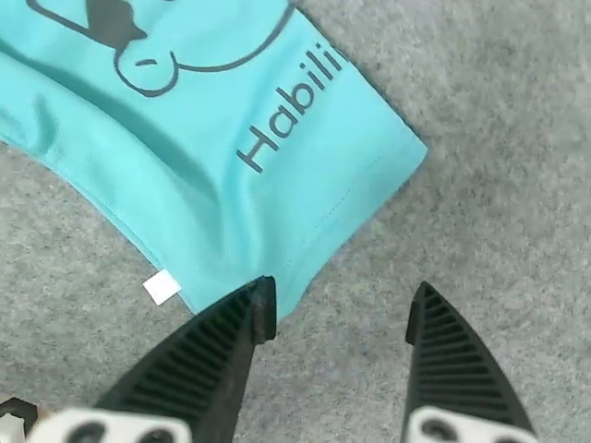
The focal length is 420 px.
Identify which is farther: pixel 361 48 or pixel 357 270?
pixel 357 270

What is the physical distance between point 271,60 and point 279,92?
0.016m

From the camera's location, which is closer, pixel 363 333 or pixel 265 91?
pixel 265 91

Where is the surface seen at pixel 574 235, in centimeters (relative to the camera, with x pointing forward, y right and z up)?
(26.6, 17.2, -0.9)

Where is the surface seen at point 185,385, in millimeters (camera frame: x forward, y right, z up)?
(87, -25, -34)

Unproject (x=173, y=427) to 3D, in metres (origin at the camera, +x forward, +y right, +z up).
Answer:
(0.072, -0.023, -0.036)

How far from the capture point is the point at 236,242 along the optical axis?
231 mm

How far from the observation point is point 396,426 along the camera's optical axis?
0.919 ft

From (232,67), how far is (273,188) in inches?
2.55

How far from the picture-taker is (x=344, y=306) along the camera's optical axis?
0.827ft

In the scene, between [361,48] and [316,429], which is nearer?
[361,48]

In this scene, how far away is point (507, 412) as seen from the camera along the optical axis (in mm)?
78

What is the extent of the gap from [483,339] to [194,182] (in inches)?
8.22

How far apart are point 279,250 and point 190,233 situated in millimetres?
50

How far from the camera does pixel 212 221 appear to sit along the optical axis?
0.741 feet

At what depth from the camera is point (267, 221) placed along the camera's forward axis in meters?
0.231

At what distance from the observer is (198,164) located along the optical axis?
0.715 feet

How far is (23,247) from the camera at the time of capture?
0.213 meters

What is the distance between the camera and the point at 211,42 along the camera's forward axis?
205 millimetres

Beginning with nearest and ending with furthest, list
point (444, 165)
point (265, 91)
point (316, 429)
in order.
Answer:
point (265, 91)
point (444, 165)
point (316, 429)

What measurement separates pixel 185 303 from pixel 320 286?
7.8cm

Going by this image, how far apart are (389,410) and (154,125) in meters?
0.227

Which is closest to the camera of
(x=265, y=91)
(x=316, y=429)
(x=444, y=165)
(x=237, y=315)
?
(x=237, y=315)
